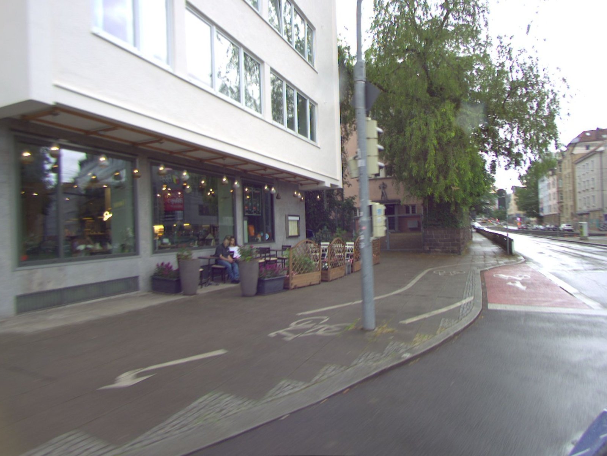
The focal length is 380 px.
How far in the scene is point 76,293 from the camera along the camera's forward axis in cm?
734

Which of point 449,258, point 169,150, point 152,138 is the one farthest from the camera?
point 449,258

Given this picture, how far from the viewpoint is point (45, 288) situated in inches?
266

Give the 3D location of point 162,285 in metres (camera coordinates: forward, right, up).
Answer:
(8.74, -3.23, -1.27)

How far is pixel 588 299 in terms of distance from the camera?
7625mm

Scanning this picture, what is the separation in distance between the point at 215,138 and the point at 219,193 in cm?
339

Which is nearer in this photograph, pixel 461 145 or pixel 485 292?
pixel 485 292

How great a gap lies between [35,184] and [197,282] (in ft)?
28.0

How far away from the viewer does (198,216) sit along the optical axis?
16.3m

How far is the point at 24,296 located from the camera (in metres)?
6.48

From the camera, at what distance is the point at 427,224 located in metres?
20.0

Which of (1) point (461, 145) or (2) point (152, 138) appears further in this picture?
(1) point (461, 145)

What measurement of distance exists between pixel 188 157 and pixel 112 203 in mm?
2291

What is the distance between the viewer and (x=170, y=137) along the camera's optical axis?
812 centimetres

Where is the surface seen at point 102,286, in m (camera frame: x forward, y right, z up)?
(7.80, -4.09, -1.14)

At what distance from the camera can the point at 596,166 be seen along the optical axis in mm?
71112

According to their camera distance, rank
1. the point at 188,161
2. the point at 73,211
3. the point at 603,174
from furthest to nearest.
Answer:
the point at 603,174, the point at 73,211, the point at 188,161

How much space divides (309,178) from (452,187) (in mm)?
7053

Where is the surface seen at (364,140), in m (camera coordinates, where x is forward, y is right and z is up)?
(5.54, 0.90, 1.24)

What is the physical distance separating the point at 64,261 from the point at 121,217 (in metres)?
1.92

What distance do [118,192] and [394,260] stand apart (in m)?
11.4

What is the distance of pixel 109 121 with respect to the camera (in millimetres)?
6804

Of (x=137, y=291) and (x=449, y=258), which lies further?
(x=449, y=258)
